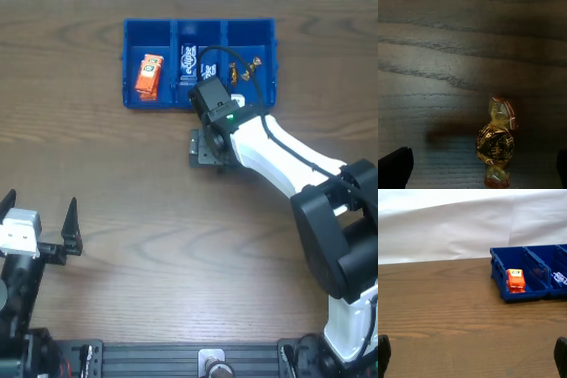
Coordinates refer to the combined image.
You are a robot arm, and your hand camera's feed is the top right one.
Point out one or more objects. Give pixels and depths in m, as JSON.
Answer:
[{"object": "round gold foil-wrapped candy", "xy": [495, 146], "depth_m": 0.095}]

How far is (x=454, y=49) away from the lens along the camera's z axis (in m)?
0.10

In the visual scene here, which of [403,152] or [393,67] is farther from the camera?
[393,67]

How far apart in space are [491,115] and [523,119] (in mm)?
22

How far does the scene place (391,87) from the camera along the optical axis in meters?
0.11

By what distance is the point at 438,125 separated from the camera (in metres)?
0.11

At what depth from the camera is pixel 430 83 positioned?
0.11 metres

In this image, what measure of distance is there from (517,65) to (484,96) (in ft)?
0.09

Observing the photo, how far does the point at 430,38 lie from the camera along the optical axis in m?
0.10

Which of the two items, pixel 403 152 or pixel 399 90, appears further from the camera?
pixel 399 90

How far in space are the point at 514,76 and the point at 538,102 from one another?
0.02 metres

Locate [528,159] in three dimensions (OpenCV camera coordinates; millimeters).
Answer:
(37, 43, 109)

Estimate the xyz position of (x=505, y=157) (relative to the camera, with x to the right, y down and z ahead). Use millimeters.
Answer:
(19, 36, 96)

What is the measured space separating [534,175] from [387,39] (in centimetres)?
12.7

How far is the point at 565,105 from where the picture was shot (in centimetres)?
10.1

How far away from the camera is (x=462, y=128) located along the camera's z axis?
0.11 m

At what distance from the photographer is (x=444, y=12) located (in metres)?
0.10
